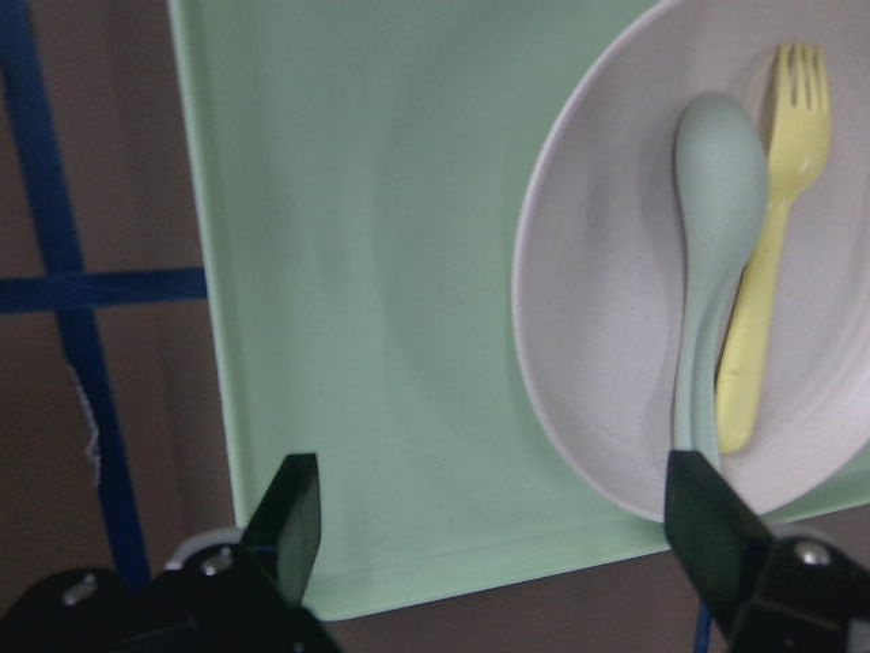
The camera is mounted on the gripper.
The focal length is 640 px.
**How far laterally do the gripper fingers have to travel to be aligned with the plate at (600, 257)? Report lengths in inches. Just the number. Use signs: + is right.**
+1.7

**How far forward must the end effector still travel before its fingertips come level with the grey-green spoon? Report lengths in inches. Just the number.**
3.4

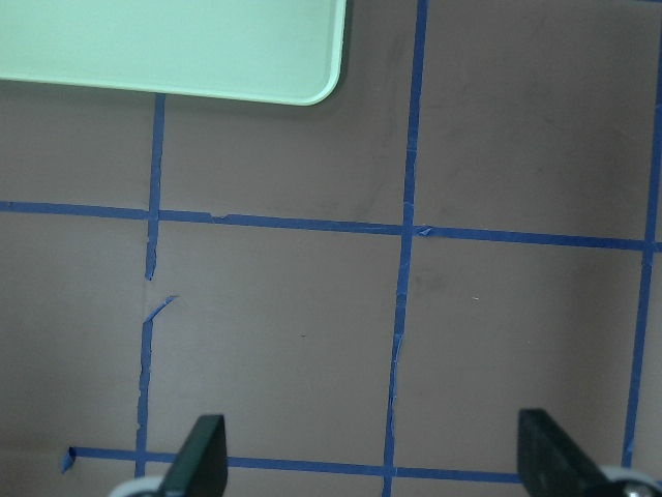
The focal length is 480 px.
**How far laterally do the gripper fingers have to travel to be aligned with the rectangular mint-green tray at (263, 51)? Report lengths in inches. Just the number. Use signs: + is right.**
-3.2

**How far forward must the end effector still travel before its fingertips come level with the rectangular mint-green tray? Report lengths in inches. Just the number.**
12.4

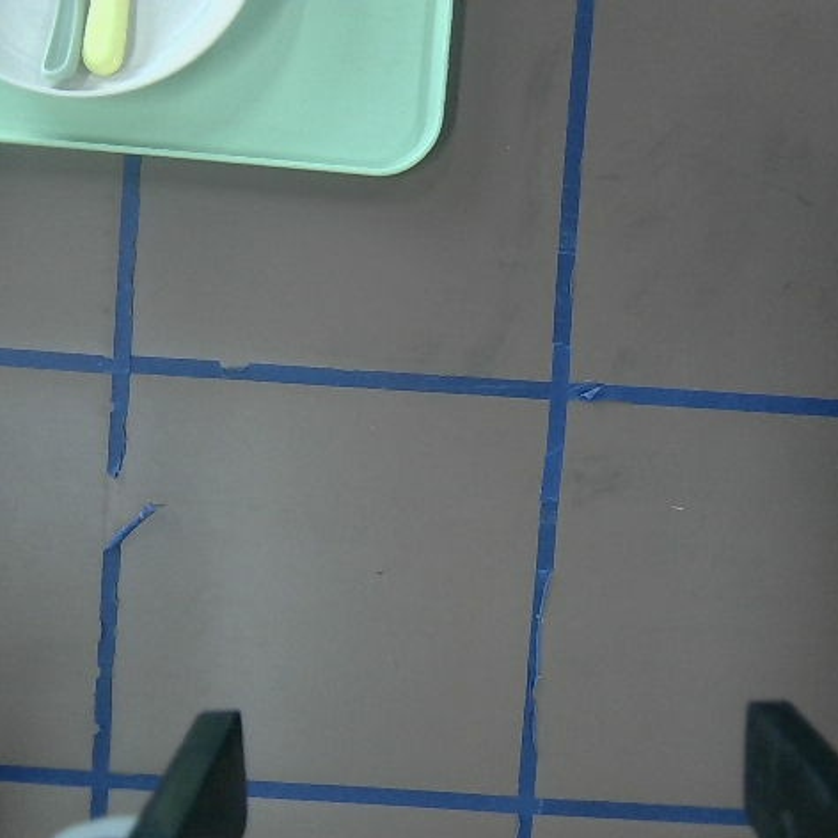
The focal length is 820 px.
**How far laterally do the gripper fingers have to travel to be aligned with the rectangular mint-green tray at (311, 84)? Report lengths in inches. Just the number. Count right as positive.**
-3.1

**How far forward must the end effector still travel before its fingertips come level with the rectangular mint-green tray? Report lengths in inches. Just the number.**
12.3

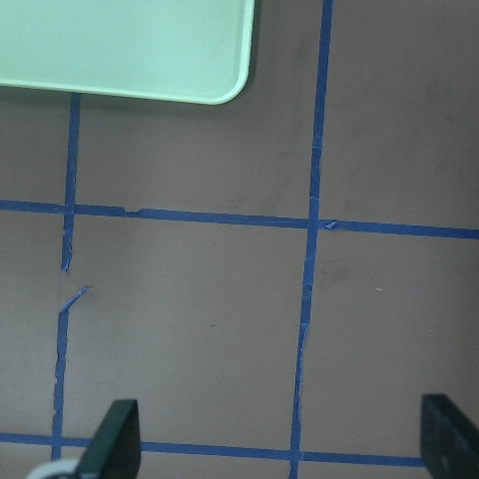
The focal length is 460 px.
**How far laterally do the gripper fingers have to travel to be aligned with the rectangular mint-green tray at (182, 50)? Report lengths in inches. Just the number. Positive means right.**
-2.9

**How far forward must the end effector still travel before its fingertips come level with the rectangular mint-green tray? Report lengths in inches. Just the number.**
12.5

